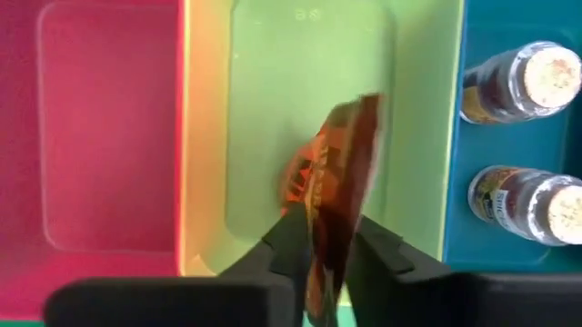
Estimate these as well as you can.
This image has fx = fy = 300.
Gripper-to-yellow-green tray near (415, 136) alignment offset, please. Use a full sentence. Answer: The in-plane displacement between the gripper axis and the yellow-green tray near (415, 136) amounts to 6.0cm to the right and 1.0cm up.
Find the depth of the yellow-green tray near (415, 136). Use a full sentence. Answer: The estimated depth of the yellow-green tray near (415, 136) from the camera is 17.5cm.
